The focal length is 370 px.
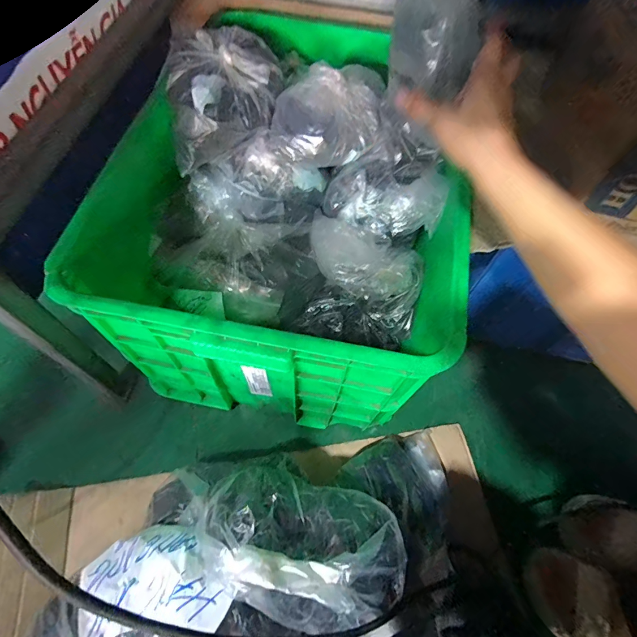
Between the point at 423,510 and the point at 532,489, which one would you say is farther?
the point at 532,489

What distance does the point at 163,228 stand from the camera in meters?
0.524

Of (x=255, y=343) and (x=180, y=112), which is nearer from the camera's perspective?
(x=255, y=343)

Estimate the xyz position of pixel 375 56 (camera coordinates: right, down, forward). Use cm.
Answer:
(9.7, -44.2, 63.0)

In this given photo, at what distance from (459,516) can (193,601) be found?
369mm

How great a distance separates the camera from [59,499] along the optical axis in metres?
0.520

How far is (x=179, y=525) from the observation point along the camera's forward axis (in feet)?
1.372

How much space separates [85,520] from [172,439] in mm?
146

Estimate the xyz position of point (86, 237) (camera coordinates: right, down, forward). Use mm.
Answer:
(-266, -93, 428)

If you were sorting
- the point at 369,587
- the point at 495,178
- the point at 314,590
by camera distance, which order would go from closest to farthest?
the point at 495,178, the point at 314,590, the point at 369,587

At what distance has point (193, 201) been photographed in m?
0.545

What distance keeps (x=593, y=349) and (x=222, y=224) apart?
1.468ft

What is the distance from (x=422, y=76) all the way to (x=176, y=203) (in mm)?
358

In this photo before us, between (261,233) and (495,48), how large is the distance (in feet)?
1.107

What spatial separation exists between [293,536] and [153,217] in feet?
1.421

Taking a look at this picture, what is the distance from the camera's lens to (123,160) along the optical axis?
465mm

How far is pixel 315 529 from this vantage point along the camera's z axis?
1.289 feet

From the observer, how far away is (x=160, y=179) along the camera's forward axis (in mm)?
510

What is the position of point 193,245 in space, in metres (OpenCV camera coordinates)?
(-0.184, -0.108, 0.551)

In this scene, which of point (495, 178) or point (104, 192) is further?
point (104, 192)

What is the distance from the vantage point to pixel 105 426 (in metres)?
0.577

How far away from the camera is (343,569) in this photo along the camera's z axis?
0.344 meters

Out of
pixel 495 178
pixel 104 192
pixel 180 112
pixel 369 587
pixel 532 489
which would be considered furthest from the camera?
pixel 532 489
